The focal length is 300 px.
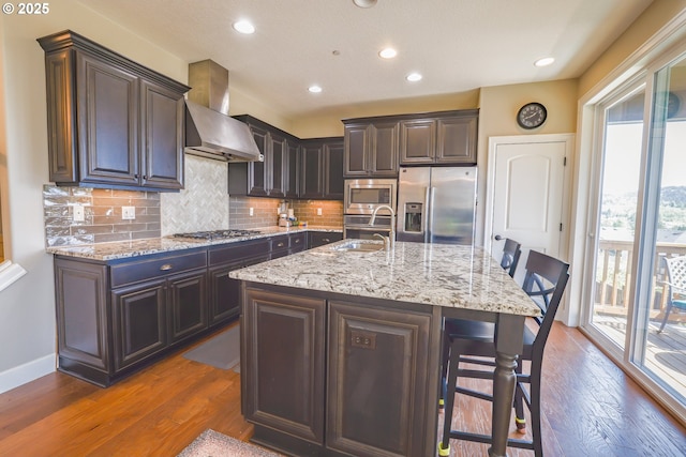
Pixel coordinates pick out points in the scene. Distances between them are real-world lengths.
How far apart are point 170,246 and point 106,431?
1167 millimetres

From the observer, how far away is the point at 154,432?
162 centimetres

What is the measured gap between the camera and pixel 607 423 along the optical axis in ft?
5.78

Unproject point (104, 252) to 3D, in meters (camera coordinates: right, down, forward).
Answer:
(-1.56, 0.15, 1.98)

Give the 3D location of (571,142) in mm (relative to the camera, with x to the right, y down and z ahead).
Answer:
(2524, -946, 3334)

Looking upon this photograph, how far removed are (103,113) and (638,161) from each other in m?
4.07

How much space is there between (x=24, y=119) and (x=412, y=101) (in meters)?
3.93

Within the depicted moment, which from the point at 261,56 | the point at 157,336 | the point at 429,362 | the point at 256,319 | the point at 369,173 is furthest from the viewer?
the point at 369,173

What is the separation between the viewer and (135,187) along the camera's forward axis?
2371 millimetres

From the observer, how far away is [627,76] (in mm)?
2459

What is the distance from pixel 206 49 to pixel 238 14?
2.44 ft

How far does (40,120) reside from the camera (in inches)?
81.0

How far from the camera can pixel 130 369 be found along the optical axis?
6.95 ft

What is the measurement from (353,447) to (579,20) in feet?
10.7

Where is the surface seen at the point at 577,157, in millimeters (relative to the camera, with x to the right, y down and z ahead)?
(2507, -757, 3236)

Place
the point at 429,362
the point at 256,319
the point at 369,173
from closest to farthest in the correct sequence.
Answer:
the point at 429,362
the point at 256,319
the point at 369,173

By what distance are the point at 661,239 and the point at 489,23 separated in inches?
78.3

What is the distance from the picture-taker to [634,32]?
7.53ft

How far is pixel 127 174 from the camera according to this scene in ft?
7.44

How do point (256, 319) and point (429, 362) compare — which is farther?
point (256, 319)

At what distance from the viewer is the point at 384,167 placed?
4.04 m

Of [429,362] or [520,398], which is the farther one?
[520,398]
